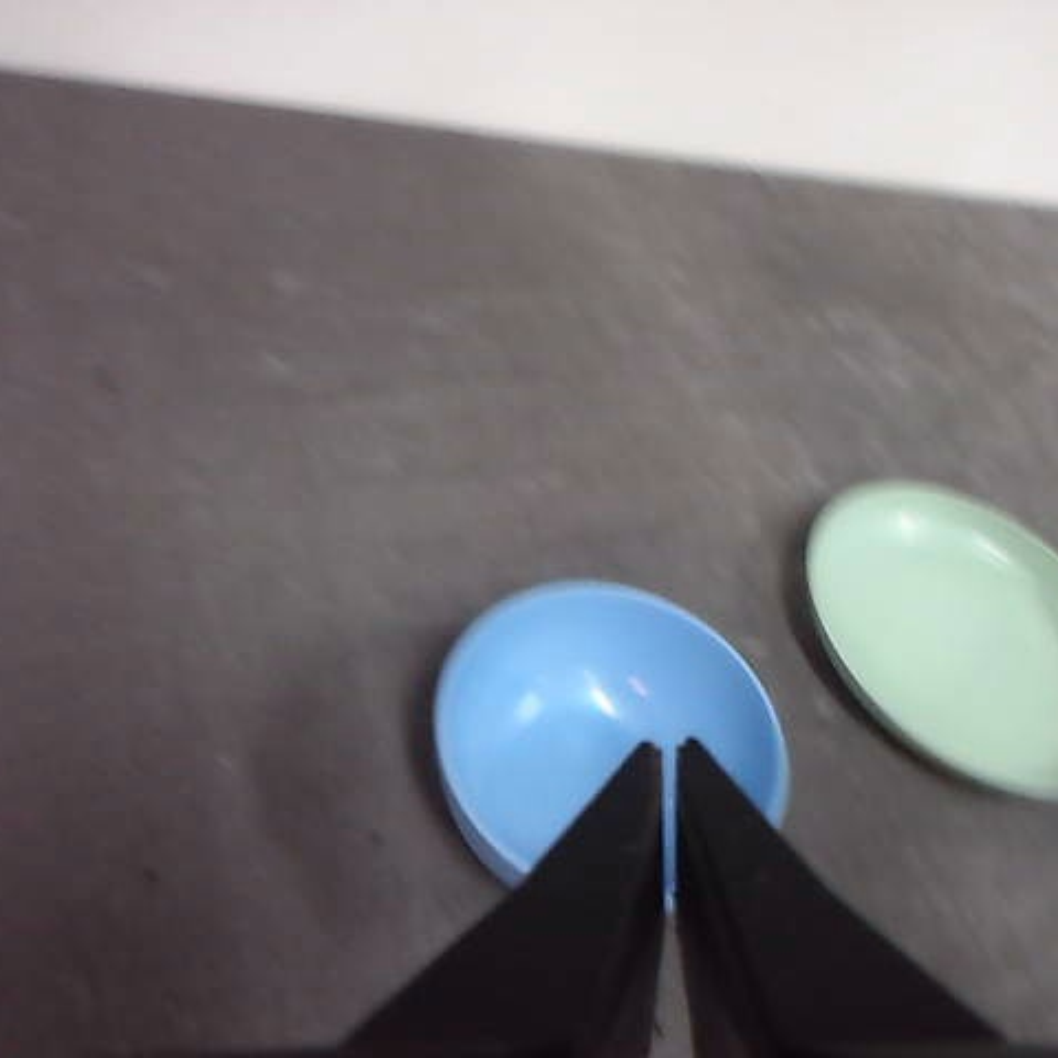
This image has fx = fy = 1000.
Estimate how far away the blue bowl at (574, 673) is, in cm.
38.7
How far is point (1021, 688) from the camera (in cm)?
54.5
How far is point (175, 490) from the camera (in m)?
0.438
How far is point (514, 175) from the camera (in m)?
0.718
